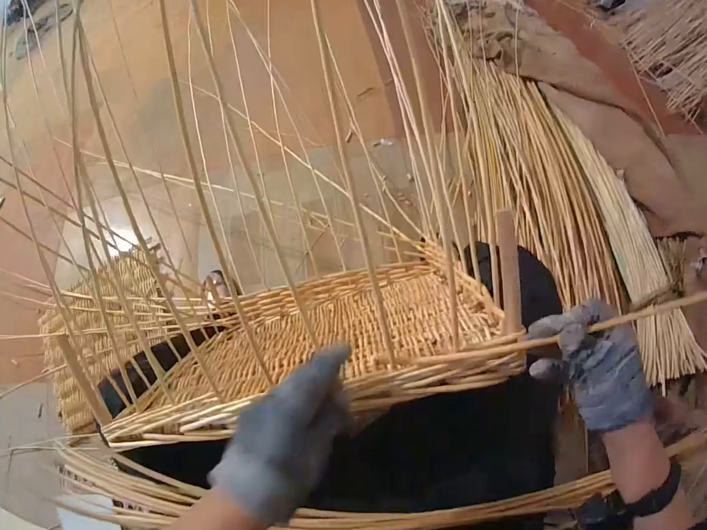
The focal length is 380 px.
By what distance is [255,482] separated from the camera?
0.201 meters

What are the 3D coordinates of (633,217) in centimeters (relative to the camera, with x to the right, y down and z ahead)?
(72.0, -13.3, 78.2)

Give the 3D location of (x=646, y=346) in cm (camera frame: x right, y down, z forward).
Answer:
(68.8, 18.5, 68.4)

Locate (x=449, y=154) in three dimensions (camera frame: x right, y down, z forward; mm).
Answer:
(263, -307, 996)

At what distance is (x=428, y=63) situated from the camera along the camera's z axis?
1.113 meters

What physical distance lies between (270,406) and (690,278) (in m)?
0.932

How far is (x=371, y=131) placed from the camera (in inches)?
42.51

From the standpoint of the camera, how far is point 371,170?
38.04 inches

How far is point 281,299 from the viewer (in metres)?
0.728

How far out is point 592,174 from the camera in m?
0.873

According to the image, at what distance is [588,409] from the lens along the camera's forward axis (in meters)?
0.262

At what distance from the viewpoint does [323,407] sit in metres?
0.242

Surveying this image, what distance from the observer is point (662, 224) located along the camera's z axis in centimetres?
70.2
